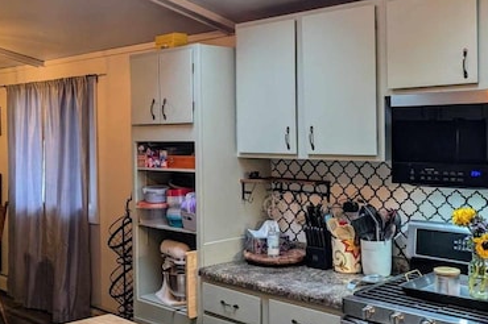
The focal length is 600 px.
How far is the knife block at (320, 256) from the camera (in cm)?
314.4
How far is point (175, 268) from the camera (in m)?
3.57
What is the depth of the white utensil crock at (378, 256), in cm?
291.0
